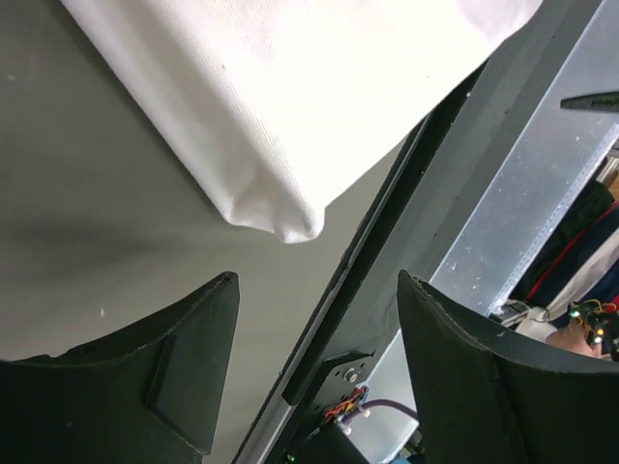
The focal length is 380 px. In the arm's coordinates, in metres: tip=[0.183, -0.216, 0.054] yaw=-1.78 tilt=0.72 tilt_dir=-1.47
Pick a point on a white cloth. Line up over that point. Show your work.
White cloth: pixel (278, 99)
Where the gripper would land: (252, 224)
Error right in the picture ≈ -0.005 m (as if seen from straight overhead; perspective puts the point's pixel right of the landing spot)
Error up in the picture ≈ 0.071 m
Picture right, in the arm's axes = (cos(yaw), sin(yaw)) = (cos(-1.78), sin(-1.78)) = (-0.208, -0.978)
Picture up, in the arm's axes = (-sin(yaw), cos(yaw)) = (0.978, -0.208)
Move = error right · picture right + error up · picture up = -0.005 · (-0.208, -0.978) + 0.071 · (0.978, -0.208) = (0.070, -0.010) m
Target = tip + move = (0.183, -0.216) + (0.070, -0.010) = (0.253, -0.226) m
Distance to move = √(0.070² + (-0.010)²) = 0.071 m
Lined up before the move (within 0.02 m)? 0.071 ≥ 0.02, so no
